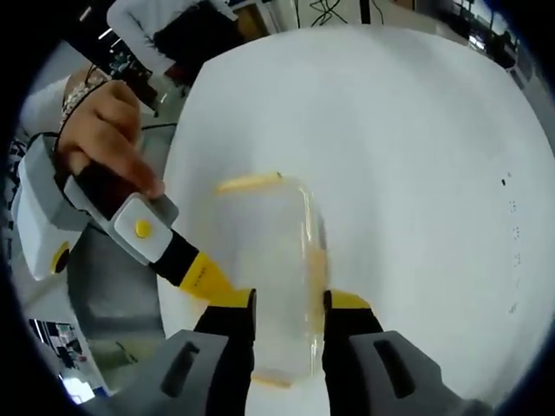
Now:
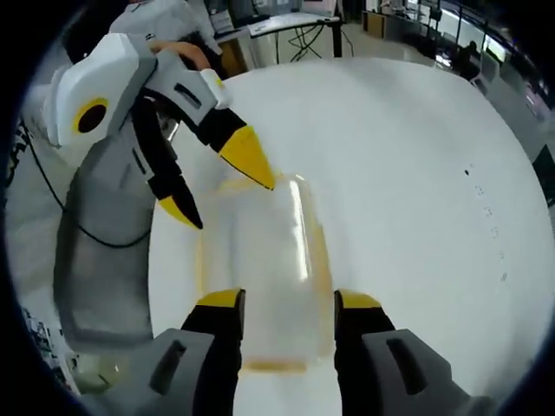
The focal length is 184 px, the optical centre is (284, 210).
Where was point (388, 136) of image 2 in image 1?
[420, 128]
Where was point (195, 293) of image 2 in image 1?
hidden
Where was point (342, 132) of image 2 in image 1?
[365, 117]
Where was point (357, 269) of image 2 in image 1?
[358, 287]
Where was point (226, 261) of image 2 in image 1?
[227, 259]
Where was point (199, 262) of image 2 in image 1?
hidden
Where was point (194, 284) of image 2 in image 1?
hidden
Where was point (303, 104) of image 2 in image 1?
[321, 78]
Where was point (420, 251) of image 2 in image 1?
[429, 276]
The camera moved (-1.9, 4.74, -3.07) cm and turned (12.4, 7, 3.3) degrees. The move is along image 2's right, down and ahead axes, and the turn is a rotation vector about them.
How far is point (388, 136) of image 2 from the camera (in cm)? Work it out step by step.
In image 1: (420, 128)
Lens distortion: too large to triangulate
Depth by eye ≈ 25.9 cm
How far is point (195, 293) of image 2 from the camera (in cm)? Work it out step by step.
In image 1: hidden, so can't triangulate
Depth by eye ≈ 21.0 cm
